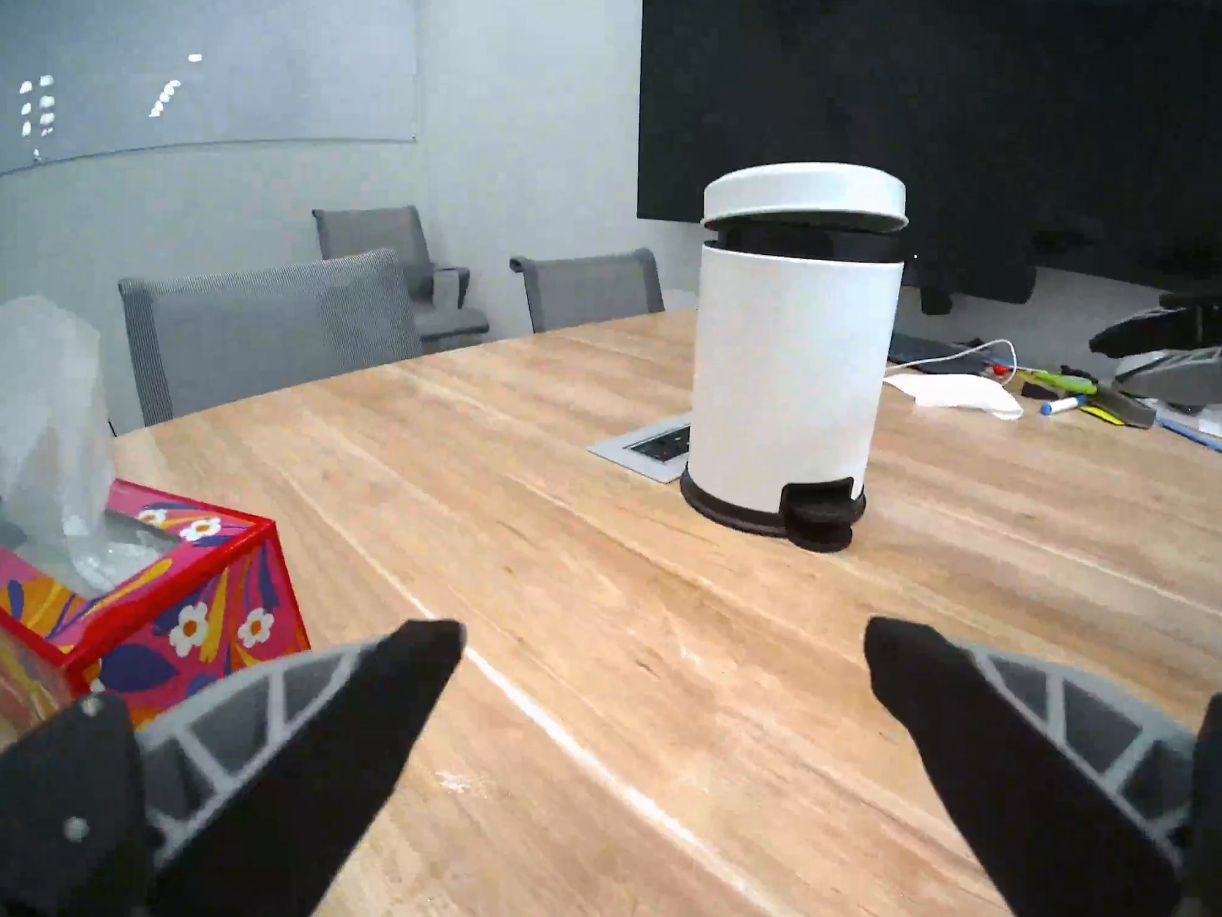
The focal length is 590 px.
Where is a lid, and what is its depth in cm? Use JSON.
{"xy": [817, 194], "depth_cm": 40.7}
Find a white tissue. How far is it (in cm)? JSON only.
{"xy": [931, 389], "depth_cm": 91.3}
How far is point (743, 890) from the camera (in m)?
0.245
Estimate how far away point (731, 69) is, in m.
1.302
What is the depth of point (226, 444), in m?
0.634
